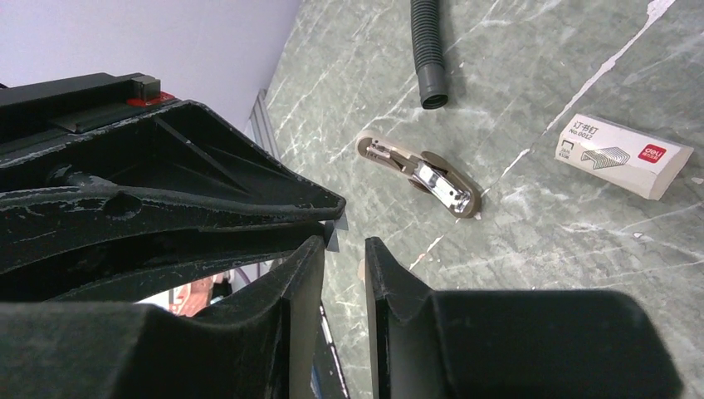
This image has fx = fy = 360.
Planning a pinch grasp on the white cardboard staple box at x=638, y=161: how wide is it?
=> I'd estimate 28 mm.
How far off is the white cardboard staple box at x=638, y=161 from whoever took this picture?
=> It's roughly 177 mm from the lens.
